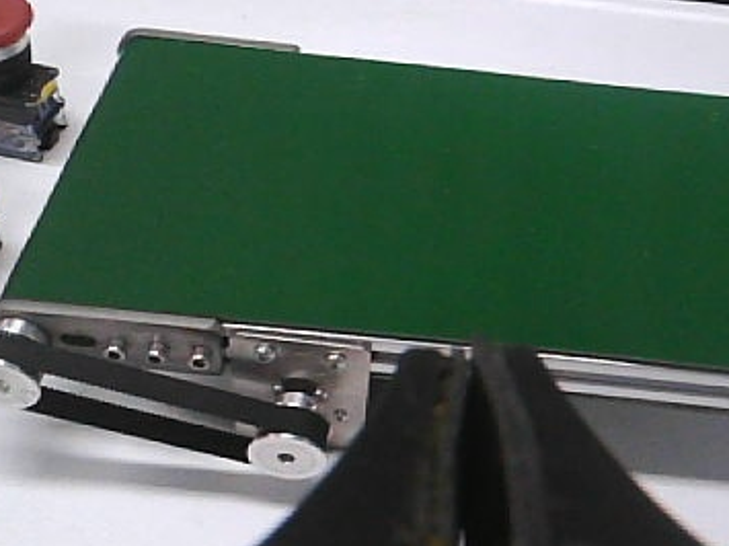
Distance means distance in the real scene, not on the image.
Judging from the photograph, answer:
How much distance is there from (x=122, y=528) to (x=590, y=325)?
18.1 cm

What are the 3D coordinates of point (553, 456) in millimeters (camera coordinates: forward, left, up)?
(90, -17, -16)

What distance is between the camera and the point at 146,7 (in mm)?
571

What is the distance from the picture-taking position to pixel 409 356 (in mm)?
114

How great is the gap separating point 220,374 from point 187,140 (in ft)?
0.328

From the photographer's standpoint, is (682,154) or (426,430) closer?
(426,430)

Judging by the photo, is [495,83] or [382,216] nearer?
[382,216]

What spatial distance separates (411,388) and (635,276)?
27.6 centimetres

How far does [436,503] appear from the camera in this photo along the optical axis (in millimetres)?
82

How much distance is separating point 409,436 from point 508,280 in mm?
272

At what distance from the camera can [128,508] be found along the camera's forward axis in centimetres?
38.5

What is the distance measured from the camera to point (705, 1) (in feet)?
1.954

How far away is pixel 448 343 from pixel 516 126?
0.115 m

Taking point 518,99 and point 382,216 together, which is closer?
point 382,216

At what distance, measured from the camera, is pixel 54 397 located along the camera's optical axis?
1.185 feet

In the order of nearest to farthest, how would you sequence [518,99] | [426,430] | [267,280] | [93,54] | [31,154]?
[426,430]
[267,280]
[518,99]
[31,154]
[93,54]

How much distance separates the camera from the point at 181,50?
44.2 centimetres

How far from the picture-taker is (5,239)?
464mm

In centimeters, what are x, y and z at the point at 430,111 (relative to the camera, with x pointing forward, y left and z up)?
(42.1, -2.7, 6.8)

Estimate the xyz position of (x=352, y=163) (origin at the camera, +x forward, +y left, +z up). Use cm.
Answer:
(40.1, 0.5, 4.4)

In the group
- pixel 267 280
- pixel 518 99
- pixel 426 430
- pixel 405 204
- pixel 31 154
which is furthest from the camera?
pixel 31 154

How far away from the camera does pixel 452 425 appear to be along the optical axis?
97 millimetres
